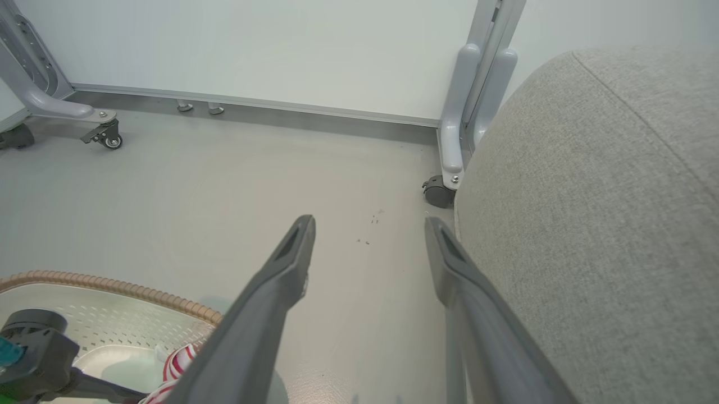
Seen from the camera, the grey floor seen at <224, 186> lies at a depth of 54 cm.
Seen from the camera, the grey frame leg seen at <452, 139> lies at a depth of 55 cm.
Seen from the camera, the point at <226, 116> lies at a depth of 71 cm.
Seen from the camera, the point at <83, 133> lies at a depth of 64 cm.
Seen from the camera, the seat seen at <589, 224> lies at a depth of 15 cm.
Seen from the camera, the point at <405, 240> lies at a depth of 47 cm.
